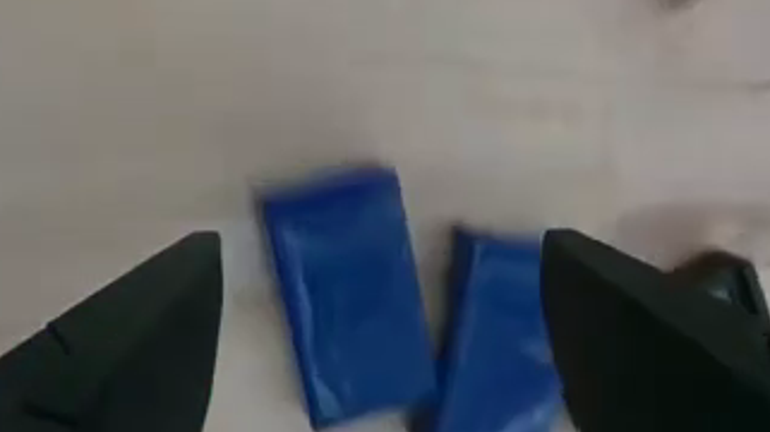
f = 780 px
I'm curious how wide the blue box at 334,219 is. Reply in plain English.

The estimated width of the blue box at 334,219 is 33 mm.

Length of the blue box at 334,219? Reply in plain English.

The maximum extent of the blue box at 334,219 is roughly 61 mm.

